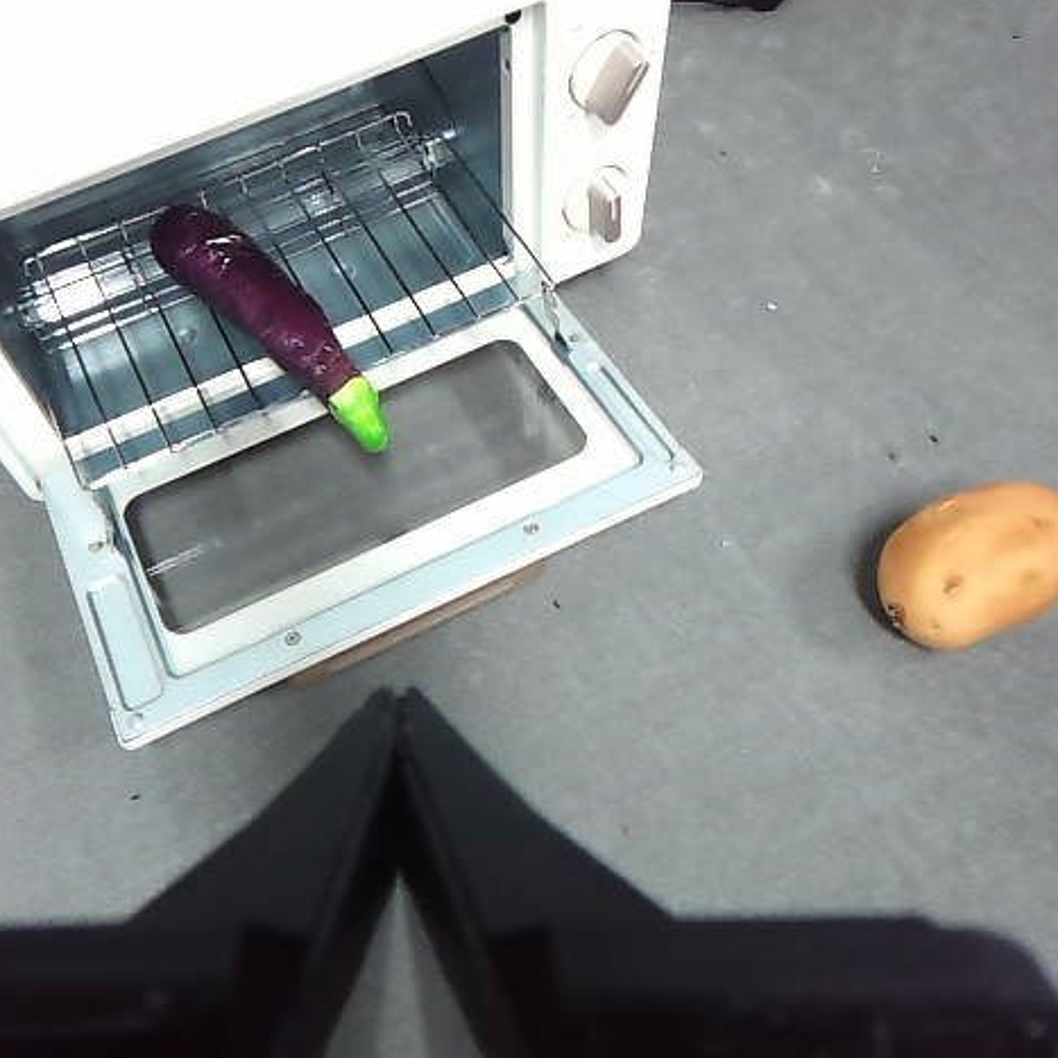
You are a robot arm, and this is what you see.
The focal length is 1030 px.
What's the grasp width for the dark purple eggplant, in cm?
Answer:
3.2 cm
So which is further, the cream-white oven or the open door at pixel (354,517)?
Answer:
The open door
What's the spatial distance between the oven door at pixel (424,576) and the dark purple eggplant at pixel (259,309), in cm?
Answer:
14.4 cm
